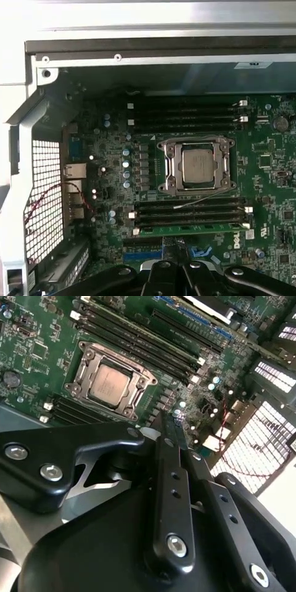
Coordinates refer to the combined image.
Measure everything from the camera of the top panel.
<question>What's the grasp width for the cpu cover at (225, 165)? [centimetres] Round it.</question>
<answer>8 centimetres</answer>
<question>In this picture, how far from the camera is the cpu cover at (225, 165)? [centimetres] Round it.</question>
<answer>32 centimetres</answer>
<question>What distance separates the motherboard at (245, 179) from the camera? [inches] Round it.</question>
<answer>13 inches</answer>
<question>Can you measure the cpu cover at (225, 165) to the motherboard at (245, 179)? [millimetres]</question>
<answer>35 millimetres</answer>
